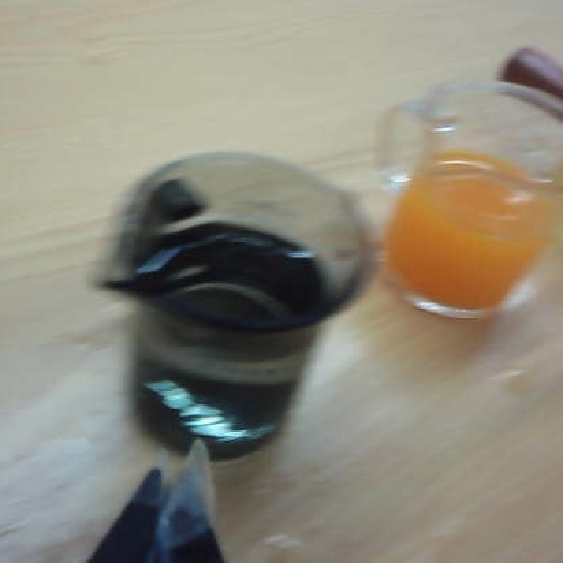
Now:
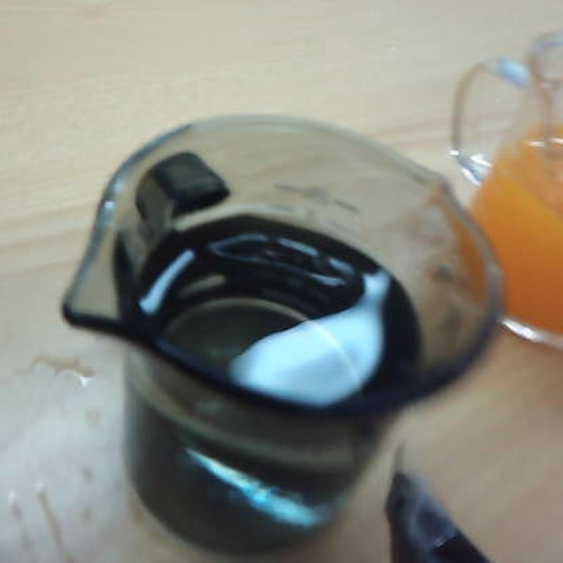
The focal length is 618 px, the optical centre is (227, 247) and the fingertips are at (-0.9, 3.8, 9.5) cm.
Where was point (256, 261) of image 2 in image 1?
[224, 254]
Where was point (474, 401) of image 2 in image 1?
[387, 355]
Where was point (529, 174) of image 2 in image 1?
[428, 187]
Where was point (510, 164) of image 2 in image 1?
[415, 181]
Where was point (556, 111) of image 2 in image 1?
[455, 140]
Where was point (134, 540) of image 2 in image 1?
[133, 454]
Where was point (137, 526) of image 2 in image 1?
[135, 445]
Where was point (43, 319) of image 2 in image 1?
[65, 307]
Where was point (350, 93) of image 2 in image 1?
[304, 127]
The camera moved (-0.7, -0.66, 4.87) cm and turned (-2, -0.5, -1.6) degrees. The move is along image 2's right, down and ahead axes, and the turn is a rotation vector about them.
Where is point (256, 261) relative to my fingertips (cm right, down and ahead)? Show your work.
Match in image 1: (224, 254)
Lens distortion: small
Without the rotation = (224, 254) rotated by (2, 0.5, 1.6) degrees = (229, 232)
Parallax in y = 232 - 261 = -29 px
Pixels from centre = 232 - 247 = -15 px
Depth = (focal length * move down - pixels from centre * move ahead) / parallax = (618 * (-0.66) - (-15) * 4.87) / (-29) = (-407.88 - (-73.05)) / (-29) = -334.83 / (-29) = 11.5 cm
Right of the camera = (x - centre x) * depth / focal length = (256 - 227) * 11.5 / 618 = 0.5 cm
Down from the camera = (y - centre y) * depth / focal length = (261 - 247) * 11.5 / 618 = 0.3 cm
Offset = (right, down, depth) - fingertips = (0.5, 0.3, 11.5) - (-0.9, 3.8, 9.5) = (1.4, -3.5, 2.0) cm
Is that point where the fingertips would close? no
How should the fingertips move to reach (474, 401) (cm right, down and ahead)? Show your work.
Match in image 1: (387, 355)
Lens distortion: small
Without the rotation = (387, 355) rotated by (2, 0.5, 1.6) degrees = (389, 338)
Parallax in x = 389 - 474 = -85 px
Pixels from centre = 389 - 227 = 162 px
Depth = (focal length * move right - pixels from centre * move ahead) / parallax = (618 * (-0.7) - 162 * 4.87) / (-85) = (-432.6 - 788.94) / (-85) = -1221.54 / (-85) = 14.4 cm
Right of the camera = (x - centre x) * depth / focal length = (474 - 227) * 14.4 / 618 = 5.8 cm
Down from the camera = (y - centre y) * depth / focal length = (401 - 247) * 14.4 / 618 = 3.6 cm
Offset = (right, down, depth) - fingertips = (5.8, 3.6, 14.4) - (-0.9, 3.8, 9.5) = (6.7, -0.2, 4.9) cm
Is that point where the fingertips would close? no
